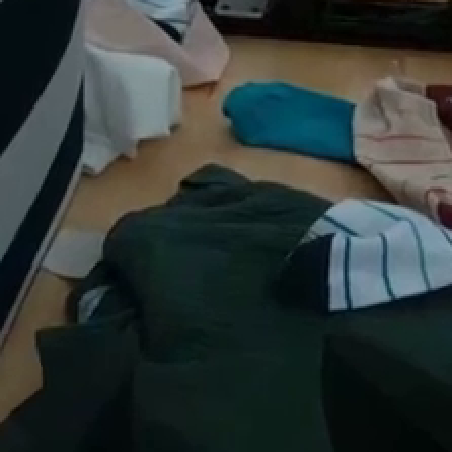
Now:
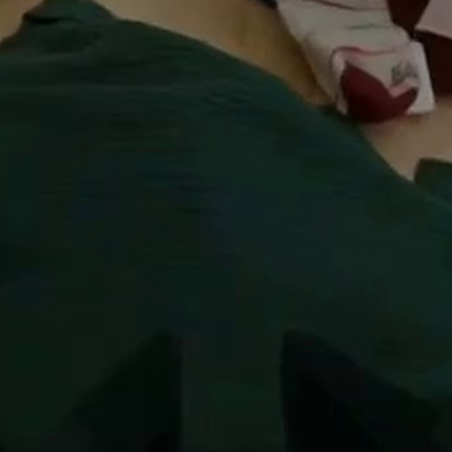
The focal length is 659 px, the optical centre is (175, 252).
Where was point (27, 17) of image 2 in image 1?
[183, 183]
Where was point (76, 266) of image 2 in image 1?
[254, 346]
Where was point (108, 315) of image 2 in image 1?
[283, 378]
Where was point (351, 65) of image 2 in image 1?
[441, 200]
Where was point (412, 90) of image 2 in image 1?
out of view
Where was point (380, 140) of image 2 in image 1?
out of view
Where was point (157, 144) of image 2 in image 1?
[305, 261]
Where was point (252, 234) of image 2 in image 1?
[386, 320]
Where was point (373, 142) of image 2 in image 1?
out of view
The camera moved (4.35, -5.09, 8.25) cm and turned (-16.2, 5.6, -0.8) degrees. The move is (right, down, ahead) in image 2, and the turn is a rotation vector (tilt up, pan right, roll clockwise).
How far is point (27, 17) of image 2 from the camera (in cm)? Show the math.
In image 1: (183, 183)
Lens distortion: small
Without the rotation = (183, 183) rotated by (16.2, -5.6, 0.8) degrees = (119, -18)
Shift in x = 119 - 27 = 92 px
Pixels from centre = 119 - 175 = -56 px
Depth = (focal length * move right - pixels from centre * move ahead) / shift = (659 * 4.35 - (-56) * 8.25) / 92 = (2866.65 - (-462)) / 92 = 3328.65 / 92 = 36.2 cm
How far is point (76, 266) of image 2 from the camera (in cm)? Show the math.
In image 1: (254, 346)
Lens distortion: small
Without the rotation = (254, 346) rotated by (16.2, -5.6, 0.8) degrees = (189, 159)
Shift in x = 189 - 76 = 113 px
Pixels from centre = 189 - 175 = 14 px
Depth = (focal length * move right - pixels from centre * move ahead) / shift = (659 * 4.35 - 14 * 8.25) / 113 = (2866.65 - 115.5) / 113 = 2751.15 / 113 = 24.3 cm
